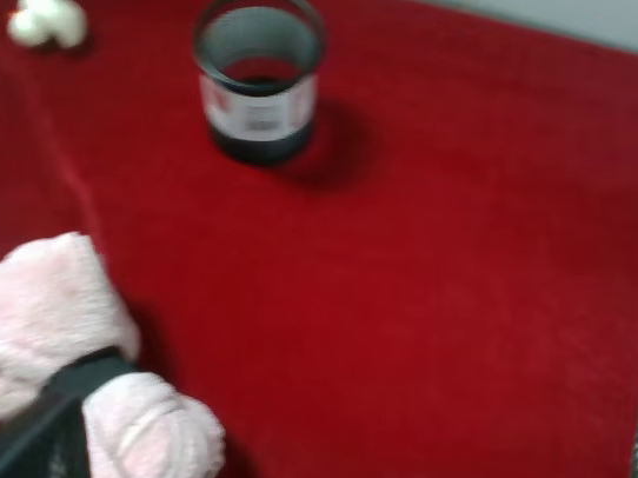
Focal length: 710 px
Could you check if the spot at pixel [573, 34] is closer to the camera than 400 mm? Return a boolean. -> false
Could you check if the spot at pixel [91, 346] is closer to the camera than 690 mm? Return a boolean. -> true
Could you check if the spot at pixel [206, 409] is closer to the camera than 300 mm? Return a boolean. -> false
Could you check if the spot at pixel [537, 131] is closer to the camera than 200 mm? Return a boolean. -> false
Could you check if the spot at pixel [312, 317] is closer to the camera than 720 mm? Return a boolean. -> true
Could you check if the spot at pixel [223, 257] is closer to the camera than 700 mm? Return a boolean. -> true
